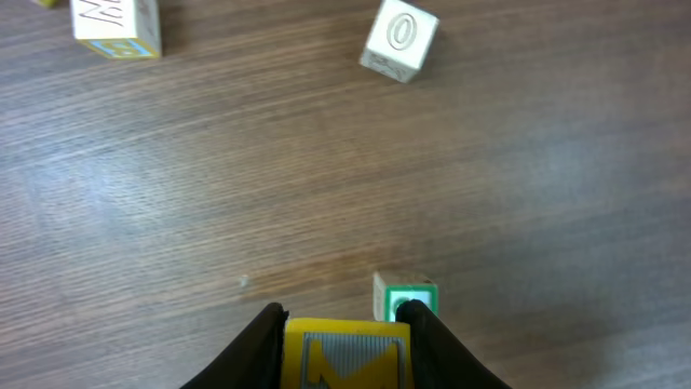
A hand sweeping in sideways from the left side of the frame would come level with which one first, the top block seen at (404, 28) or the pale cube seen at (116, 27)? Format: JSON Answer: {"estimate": "the pale cube"}
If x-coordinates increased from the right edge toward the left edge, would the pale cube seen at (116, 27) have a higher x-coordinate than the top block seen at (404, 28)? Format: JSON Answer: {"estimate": "yes"}
